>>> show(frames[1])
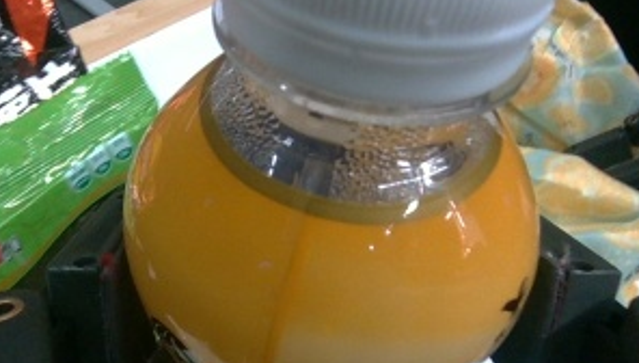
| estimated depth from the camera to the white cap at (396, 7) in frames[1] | 4.6 cm |
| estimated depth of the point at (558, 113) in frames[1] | 36.0 cm |
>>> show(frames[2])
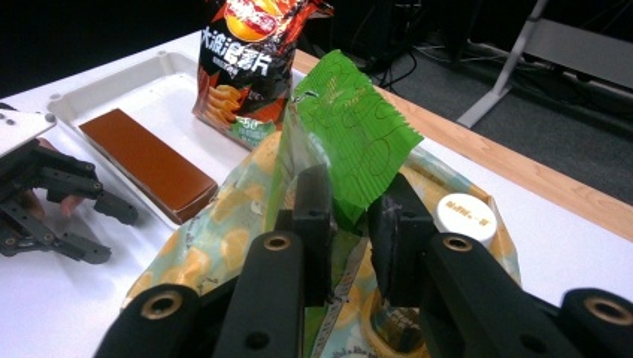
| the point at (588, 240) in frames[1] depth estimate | 21.0 cm |
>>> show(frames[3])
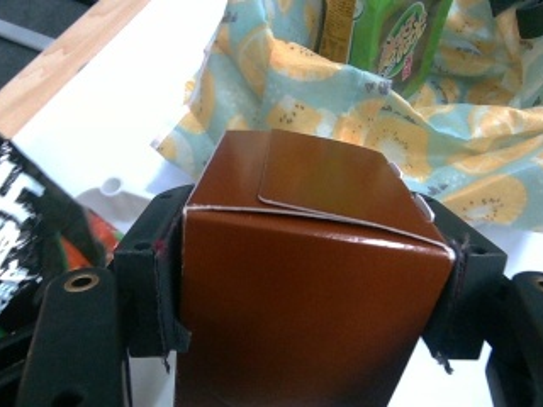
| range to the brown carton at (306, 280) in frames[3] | 7.4 cm |
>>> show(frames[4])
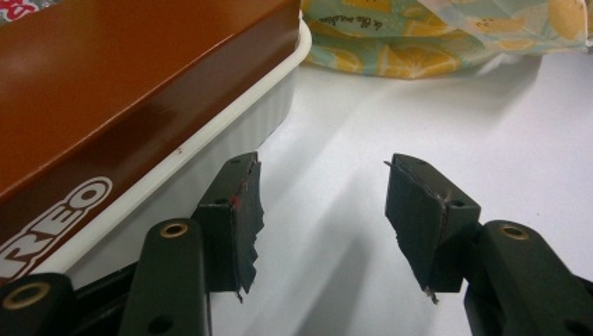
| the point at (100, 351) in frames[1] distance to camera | 7.0 cm |
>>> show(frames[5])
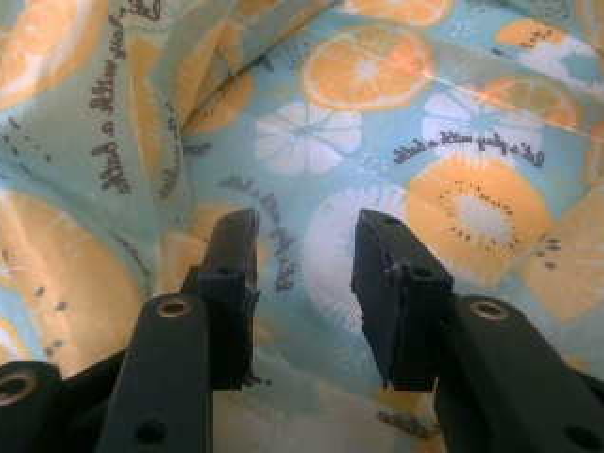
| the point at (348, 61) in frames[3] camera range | 23.5 cm |
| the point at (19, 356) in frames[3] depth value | 6.5 cm |
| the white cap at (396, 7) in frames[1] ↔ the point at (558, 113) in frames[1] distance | 35.5 cm |
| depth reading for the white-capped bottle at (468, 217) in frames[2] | 15.6 cm |
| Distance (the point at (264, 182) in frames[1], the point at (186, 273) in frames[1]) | 1.7 cm |
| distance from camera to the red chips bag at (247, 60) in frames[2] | 34.5 cm |
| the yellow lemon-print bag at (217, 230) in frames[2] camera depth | 22.0 cm |
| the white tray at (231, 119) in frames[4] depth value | 9.4 cm |
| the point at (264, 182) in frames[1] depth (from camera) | 6.1 cm |
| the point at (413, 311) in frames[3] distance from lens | 7.7 cm |
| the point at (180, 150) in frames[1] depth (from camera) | 6.7 cm |
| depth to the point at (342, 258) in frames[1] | 6.0 cm |
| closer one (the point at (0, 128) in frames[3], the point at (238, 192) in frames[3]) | the point at (238, 192) in frames[3] |
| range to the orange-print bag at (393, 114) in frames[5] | 16.1 cm |
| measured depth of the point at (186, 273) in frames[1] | 6.3 cm |
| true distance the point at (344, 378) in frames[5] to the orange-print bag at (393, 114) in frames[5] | 9.9 cm |
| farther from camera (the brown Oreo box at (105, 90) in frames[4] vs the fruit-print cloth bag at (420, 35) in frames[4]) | the fruit-print cloth bag |
